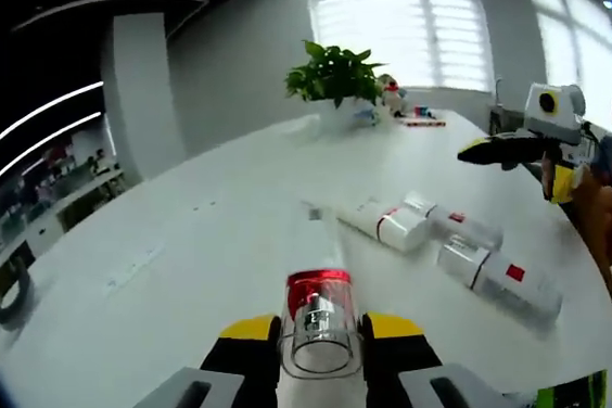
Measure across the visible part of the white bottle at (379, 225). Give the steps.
Real size ≈ 3.6 cm
Edge pixels: (373, 238), (391, 205)
Apparent size = √((391 - 373)² + (238 - 205)²) = 38 px
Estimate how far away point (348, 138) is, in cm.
67.2
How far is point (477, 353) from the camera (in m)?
0.10
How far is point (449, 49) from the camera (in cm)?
144.5
